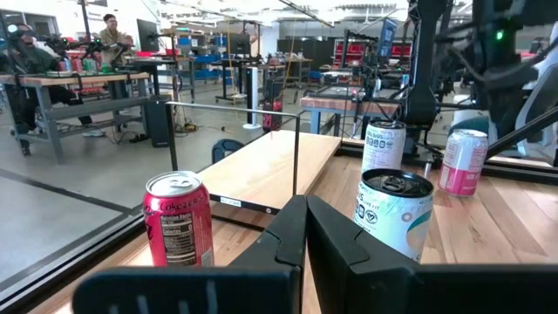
Q: After a vertical flip of this frame, where would the red can near (177, 209) appear: right or left?
A: left
Q: If you had to point to where the pale can near (394, 197) isn't, would you point left or right of centre?
A: left
Q: Seen from the camera, in which direction would pushing the pale can near (394, 197) sideways never bring it nearer to the red can near (177, 209): right or left?
A: right
